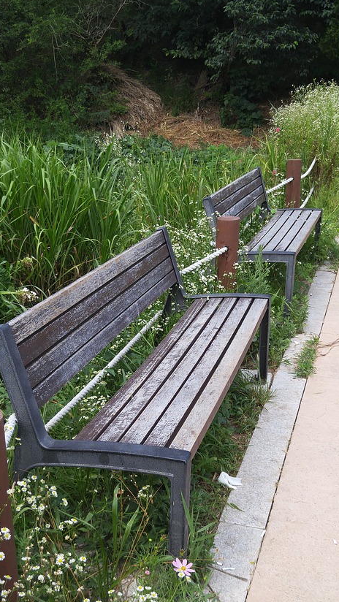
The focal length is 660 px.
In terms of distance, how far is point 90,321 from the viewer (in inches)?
99.5

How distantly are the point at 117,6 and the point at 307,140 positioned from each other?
12.7 meters

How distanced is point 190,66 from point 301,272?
1721cm

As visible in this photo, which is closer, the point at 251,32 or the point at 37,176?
the point at 37,176

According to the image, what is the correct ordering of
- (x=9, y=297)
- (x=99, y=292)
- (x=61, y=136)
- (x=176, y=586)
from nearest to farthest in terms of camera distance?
(x=176, y=586)
(x=99, y=292)
(x=9, y=297)
(x=61, y=136)

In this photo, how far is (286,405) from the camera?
3411 mm

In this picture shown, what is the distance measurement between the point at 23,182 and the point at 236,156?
4.65 m

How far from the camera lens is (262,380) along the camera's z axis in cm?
356

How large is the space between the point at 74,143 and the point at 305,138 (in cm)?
461

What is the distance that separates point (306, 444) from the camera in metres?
3.07

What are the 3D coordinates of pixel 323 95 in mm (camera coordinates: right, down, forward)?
(2637, -3531, 11584)

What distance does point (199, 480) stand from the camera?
2.73 m

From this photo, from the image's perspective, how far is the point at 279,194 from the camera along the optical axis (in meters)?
6.75

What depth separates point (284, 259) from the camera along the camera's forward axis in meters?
4.46

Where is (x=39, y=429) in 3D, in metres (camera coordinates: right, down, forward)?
(-0.41, 0.41, 2.09)

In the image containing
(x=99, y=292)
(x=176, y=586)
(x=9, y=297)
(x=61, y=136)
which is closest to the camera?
(x=176, y=586)

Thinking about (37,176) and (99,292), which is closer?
(99,292)

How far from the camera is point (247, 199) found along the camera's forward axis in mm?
5107

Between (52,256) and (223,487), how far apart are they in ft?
5.64

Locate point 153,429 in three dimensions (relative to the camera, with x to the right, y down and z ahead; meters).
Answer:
(-0.06, 0.43, 2.21)

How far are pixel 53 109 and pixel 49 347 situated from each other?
50.0 ft

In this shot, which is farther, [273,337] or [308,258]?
[308,258]

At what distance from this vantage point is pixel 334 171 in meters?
7.82
